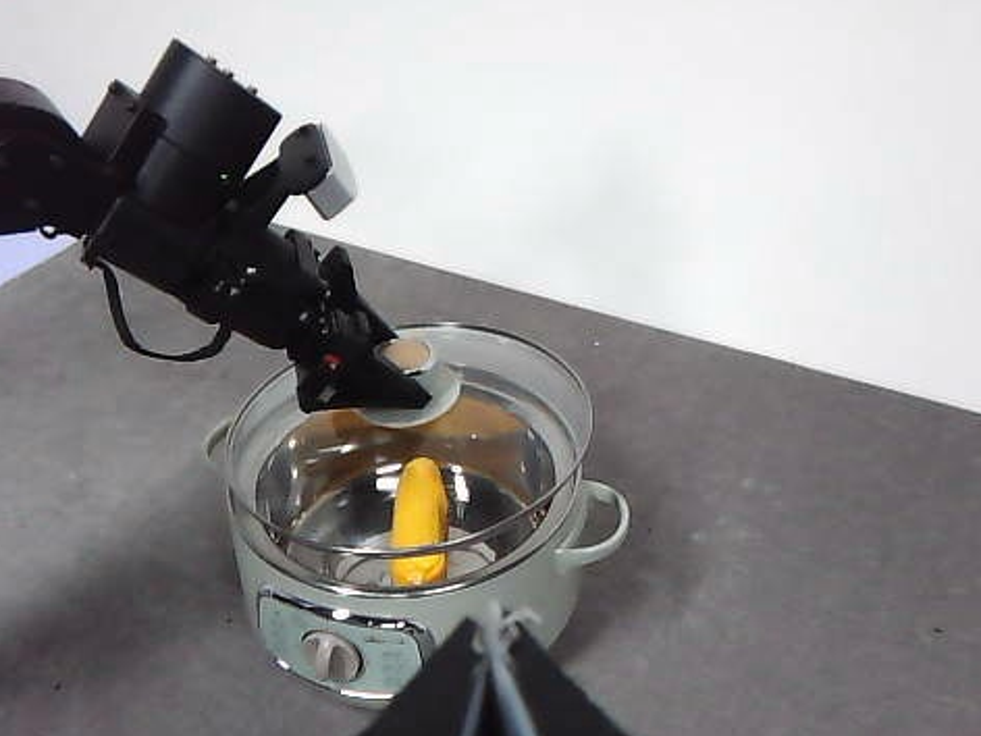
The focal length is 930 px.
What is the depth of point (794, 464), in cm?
82.8
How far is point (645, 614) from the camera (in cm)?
70.5
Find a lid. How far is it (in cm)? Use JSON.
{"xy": [312, 481], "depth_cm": 69.8}
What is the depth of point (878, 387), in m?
0.914
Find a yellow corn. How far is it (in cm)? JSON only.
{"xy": [420, 497], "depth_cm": 65.9}
